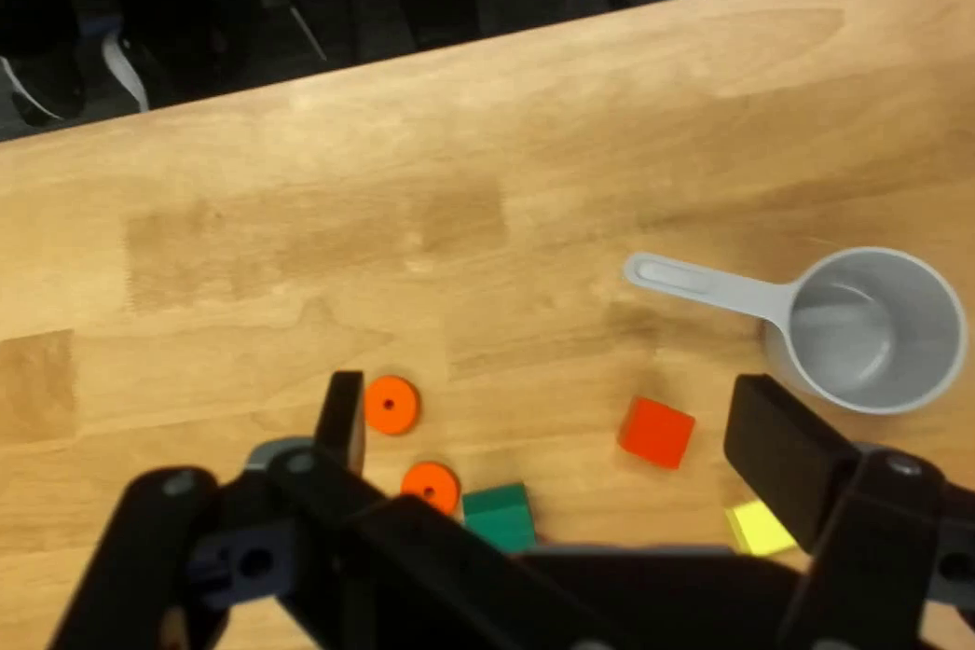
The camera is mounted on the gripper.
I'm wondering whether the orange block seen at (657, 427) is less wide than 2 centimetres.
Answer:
nope
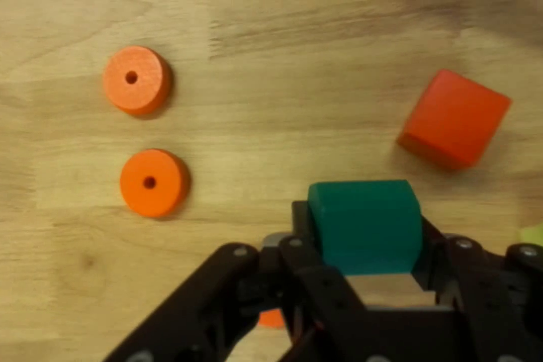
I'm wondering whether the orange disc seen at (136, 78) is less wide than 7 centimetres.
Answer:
yep
